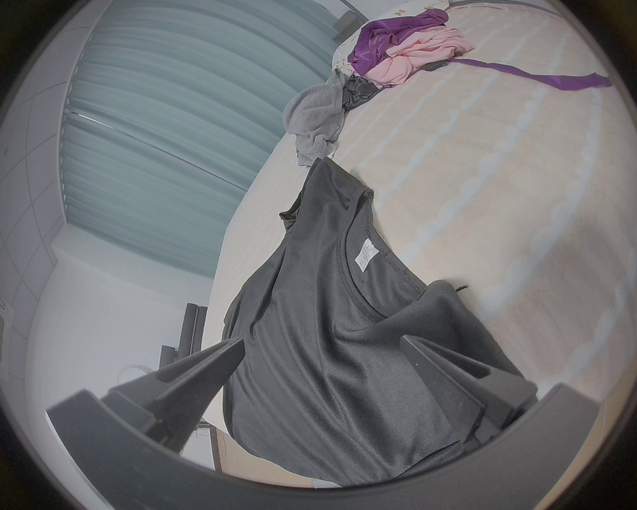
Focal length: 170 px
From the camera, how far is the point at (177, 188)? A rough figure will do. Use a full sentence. The distance between the lens and the point at (177, 188) is 134 cm.
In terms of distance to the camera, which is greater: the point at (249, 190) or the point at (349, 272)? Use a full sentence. In this photo, of the point at (249, 190) and the point at (349, 272), the more distant one is the point at (249, 190).
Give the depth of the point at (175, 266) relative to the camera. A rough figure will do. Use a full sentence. The z-distance from the camera to the point at (175, 266) is 206 cm.
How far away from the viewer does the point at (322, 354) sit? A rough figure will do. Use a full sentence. In camera coordinates, the point at (322, 354) has a depth of 16 cm.
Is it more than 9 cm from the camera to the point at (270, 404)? Yes
